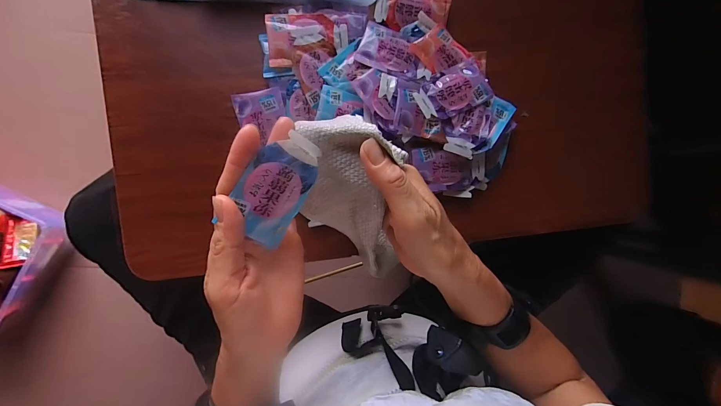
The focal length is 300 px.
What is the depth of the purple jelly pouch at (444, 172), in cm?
31.5
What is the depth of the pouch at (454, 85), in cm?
30.6
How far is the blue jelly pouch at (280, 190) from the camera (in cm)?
21.0
